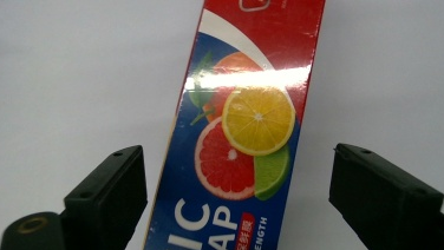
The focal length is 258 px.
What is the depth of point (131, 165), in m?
0.082
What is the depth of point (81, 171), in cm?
16.6
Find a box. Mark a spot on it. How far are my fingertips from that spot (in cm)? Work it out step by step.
Where the fingertips would meet: pixel (236, 156), depth ≈ 11.2 cm
Box: pixel (245, 146), depth ≈ 10.3 cm
Forward = object depth − fingertip depth = 10.3 − 11.2 = -0.9 cm
Right of the fingertips ≈ 0.2 cm
Down from the fingertips ≈ -0.4 cm
Distance = √(forward² + right² + down²) = √((-0.9)² + 0.2² + (-0.4)²) = 1.0 cm
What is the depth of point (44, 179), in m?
0.168
